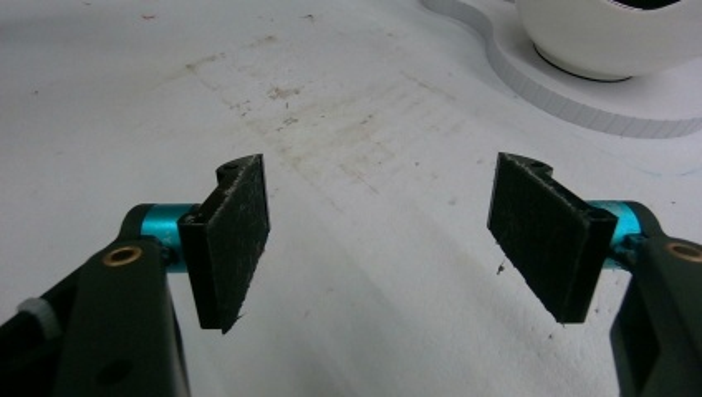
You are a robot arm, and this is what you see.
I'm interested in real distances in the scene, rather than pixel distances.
point [373, 136] / point [476, 282] distance: 105 mm
point [394, 313] / point [674, 202] distance: 174 mm
point [303, 308] / point [459, 310] distance: 66 mm
front-most of point [373, 136], point [476, 282]: point [476, 282]
depth of point [303, 308]: 150 mm
camera-to-point [459, 310] distance: 152 mm
point [674, 202] depth from viewpoint: 198 mm
range to point [598, 361]: 141 mm
